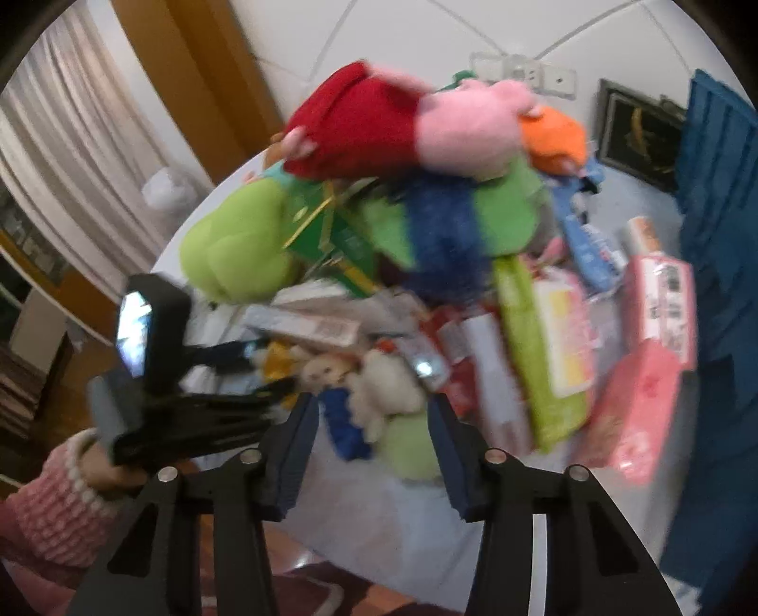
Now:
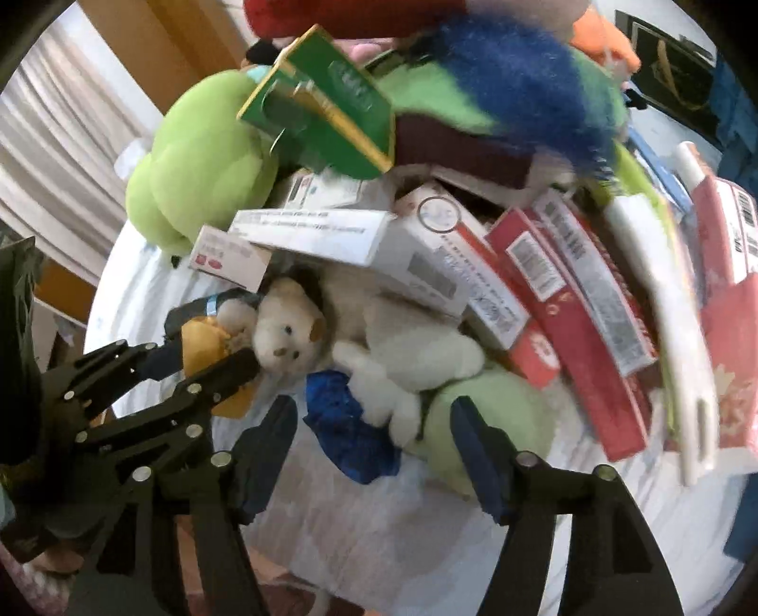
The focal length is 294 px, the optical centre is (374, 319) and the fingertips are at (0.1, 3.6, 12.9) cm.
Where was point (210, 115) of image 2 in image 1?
[256, 221]
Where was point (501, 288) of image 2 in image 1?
[433, 355]
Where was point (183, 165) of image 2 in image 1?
[236, 256]
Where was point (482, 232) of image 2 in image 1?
[427, 317]
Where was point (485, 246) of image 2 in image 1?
[428, 326]
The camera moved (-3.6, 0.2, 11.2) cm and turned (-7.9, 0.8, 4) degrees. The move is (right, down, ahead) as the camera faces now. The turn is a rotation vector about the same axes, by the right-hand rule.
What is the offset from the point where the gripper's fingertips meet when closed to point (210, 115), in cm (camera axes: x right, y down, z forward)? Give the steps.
In image 1: (256, 221)
Lens distortion: too large to triangulate
Depth by eye ≈ 13.6 cm
Right of the camera ≈ -10.9 cm
Down from the camera ≈ -13.5 cm
From the fingertips = (right, down, depth) - fingertips = (-10.9, -13.5, 13.6) - (0.1, 3.6, 12.9) = (-11.0, -17.1, 0.7) cm
Would closing now pinch that exact spot? no
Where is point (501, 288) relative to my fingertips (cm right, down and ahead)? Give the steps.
In image 1: (433, 355)
Lens distortion: too large to triangulate
Depth by eye ≈ 15.1 cm
Right of the camera ≈ 7.0 cm
Down from the camera ≈ -1.7 cm
From the fingertips = (right, down, depth) - fingertips = (7.0, -1.7, 15.1) - (0.1, 3.6, 12.9) = (6.9, -5.3, 2.2) cm
Would closing now pinch that exact spot? no
